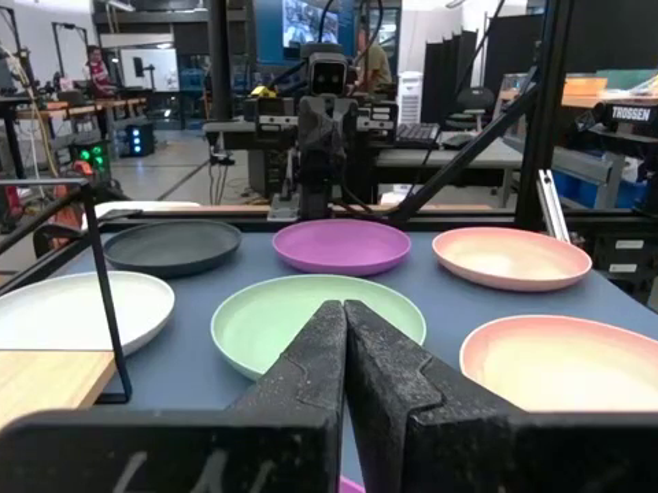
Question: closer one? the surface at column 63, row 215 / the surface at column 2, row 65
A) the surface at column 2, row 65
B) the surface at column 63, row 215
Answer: B) the surface at column 63, row 215

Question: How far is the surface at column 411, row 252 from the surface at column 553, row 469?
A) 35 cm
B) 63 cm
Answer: B) 63 cm

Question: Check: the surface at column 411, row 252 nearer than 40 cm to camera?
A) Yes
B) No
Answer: B) No

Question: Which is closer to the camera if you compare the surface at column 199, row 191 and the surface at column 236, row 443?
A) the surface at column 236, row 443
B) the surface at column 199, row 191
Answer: A) the surface at column 236, row 443

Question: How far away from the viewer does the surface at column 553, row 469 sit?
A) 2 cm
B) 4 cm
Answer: B) 4 cm

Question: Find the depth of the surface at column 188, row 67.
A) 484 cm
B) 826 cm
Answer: A) 484 cm

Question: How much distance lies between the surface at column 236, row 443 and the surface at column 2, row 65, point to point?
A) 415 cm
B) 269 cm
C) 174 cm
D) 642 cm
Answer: A) 415 cm

